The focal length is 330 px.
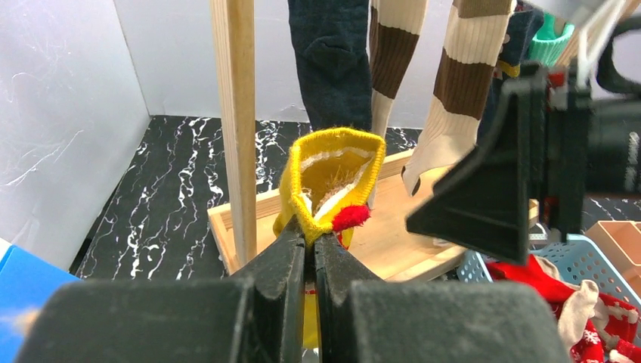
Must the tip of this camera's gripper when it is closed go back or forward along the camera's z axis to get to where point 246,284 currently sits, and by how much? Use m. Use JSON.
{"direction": "back", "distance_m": 0.112}

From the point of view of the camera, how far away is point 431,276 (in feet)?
1.68

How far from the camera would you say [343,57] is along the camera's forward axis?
290 millimetres

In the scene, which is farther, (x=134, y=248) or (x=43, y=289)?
(x=134, y=248)

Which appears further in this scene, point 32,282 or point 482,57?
point 32,282

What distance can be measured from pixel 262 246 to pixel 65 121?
356 mm

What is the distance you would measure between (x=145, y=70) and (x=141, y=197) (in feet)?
0.96

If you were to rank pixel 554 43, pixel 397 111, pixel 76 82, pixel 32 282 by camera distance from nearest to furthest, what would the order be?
pixel 554 43
pixel 32 282
pixel 76 82
pixel 397 111

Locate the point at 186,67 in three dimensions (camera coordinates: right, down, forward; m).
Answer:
(-0.275, -0.250, 0.696)

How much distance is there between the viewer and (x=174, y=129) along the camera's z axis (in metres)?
0.73

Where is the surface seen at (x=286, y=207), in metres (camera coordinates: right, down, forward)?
(-0.012, 0.010, 0.139)

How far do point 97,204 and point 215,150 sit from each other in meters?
0.24

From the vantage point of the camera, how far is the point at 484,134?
415 millimetres

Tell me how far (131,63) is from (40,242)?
1.319ft

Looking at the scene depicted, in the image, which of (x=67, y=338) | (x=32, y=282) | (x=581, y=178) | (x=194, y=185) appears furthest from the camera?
(x=194, y=185)

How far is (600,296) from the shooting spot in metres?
0.48

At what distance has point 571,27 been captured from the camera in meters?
0.33

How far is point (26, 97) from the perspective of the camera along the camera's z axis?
417mm

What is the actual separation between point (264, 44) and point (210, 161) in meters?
0.27

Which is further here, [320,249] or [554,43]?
[554,43]

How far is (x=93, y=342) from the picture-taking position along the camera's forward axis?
1.18 inches

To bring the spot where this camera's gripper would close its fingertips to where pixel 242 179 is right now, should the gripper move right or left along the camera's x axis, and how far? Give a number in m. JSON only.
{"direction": "left", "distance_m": 0.063}

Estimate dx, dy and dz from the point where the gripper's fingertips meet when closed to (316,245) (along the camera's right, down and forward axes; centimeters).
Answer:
(0.3, 0.2, -4.2)

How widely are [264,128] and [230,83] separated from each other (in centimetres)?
54.2

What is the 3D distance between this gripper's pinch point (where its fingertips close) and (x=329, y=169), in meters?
0.03

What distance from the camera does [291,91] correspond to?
2.474 feet

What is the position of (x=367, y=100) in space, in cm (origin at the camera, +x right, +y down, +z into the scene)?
(5.3, -8.3, 32.6)
